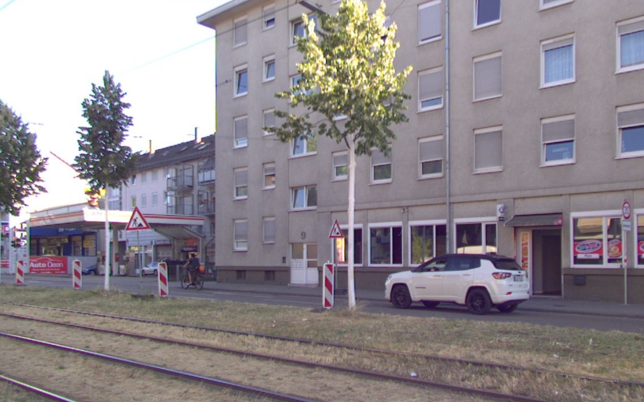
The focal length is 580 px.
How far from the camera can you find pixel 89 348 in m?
9.32

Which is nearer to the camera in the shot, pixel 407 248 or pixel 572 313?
pixel 572 313

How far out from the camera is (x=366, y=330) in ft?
35.3

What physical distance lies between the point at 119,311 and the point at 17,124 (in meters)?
16.0

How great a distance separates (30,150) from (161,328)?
1931 centimetres

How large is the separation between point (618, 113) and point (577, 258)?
488 cm

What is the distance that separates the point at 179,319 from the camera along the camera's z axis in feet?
44.2

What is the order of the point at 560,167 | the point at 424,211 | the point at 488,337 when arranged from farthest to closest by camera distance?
the point at 424,211, the point at 560,167, the point at 488,337

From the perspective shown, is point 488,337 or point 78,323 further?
point 78,323

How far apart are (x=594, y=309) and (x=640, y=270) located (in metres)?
2.38

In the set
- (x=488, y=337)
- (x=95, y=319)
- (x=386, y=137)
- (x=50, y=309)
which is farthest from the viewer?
(x=50, y=309)

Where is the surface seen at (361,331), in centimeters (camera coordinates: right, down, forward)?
(74, 236, 1065)

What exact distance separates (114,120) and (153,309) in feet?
24.9

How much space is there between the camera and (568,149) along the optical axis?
65.7ft

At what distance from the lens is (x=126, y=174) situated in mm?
20529

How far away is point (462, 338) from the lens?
9.50 m

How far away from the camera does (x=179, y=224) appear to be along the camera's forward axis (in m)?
52.5

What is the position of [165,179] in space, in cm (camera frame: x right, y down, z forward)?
(-1737, -223, 6531)

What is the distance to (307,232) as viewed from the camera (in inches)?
1095

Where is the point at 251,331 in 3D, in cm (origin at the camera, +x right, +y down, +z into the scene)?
(-135, 247, 1111)

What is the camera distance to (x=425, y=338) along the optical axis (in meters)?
9.62

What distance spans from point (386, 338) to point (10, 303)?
49.2ft

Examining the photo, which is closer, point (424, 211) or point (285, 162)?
point (424, 211)
